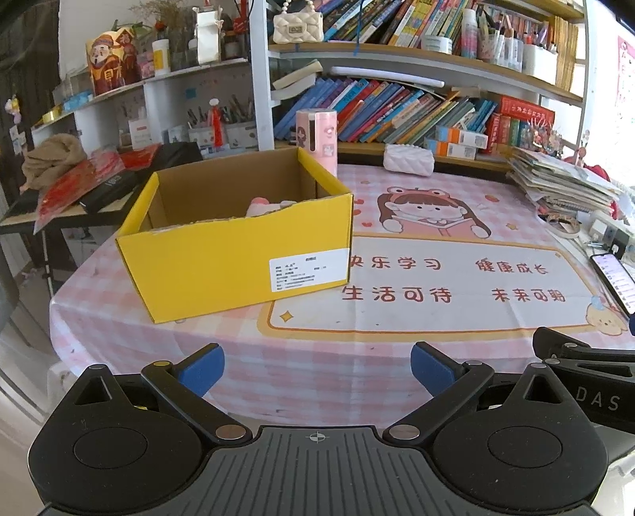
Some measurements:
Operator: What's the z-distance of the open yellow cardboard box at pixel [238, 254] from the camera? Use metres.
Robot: 0.283
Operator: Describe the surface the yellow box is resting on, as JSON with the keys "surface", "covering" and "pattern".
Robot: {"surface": "table", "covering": "pink and white tablecloth", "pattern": "checked"}
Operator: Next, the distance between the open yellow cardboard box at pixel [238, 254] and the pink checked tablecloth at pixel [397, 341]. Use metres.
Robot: 0.180
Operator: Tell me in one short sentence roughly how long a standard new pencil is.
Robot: A standard new pencil is about 19 centimetres long.
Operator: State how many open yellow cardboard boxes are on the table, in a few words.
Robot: Just one box
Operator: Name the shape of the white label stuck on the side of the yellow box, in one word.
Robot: Rectangular
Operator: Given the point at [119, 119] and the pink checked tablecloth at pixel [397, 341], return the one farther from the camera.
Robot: point at [119, 119]
